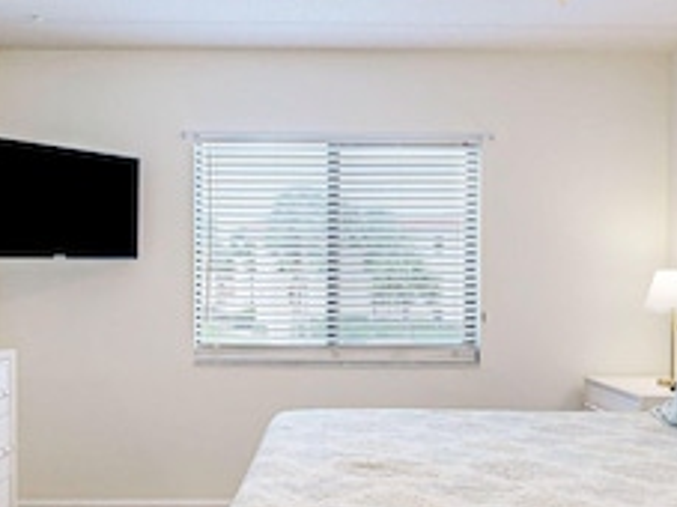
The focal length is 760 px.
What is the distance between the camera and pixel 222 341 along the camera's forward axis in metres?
3.82

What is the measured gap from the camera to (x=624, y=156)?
3.88 m

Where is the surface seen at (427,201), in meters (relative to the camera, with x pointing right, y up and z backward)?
(0.45, 0.26, -3.90)

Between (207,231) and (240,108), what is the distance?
0.64 metres

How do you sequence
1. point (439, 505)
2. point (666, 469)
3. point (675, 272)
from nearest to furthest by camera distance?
point (439, 505)
point (666, 469)
point (675, 272)

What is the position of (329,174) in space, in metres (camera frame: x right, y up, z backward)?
(-0.05, 0.39, -3.88)

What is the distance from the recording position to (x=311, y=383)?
3.80 metres

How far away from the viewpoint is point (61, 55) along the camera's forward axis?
3.82 metres

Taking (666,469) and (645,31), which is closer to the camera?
(666,469)

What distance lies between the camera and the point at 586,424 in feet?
8.40

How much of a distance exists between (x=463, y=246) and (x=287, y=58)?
1.30 m

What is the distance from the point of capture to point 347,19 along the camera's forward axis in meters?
3.39

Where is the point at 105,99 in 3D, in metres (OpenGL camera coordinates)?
(-1.17, 0.76, -3.82)

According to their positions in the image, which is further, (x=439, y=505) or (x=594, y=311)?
(x=594, y=311)

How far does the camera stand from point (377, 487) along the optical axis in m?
1.76

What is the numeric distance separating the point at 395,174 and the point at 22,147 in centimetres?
177

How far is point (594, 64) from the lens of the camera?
3903 millimetres

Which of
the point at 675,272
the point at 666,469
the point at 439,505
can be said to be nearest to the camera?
the point at 439,505

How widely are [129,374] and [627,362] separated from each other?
2517 mm

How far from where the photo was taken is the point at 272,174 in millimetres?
3865

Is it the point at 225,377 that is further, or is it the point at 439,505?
the point at 225,377

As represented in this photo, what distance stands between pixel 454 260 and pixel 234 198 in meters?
1.17

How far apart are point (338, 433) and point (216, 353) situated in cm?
158
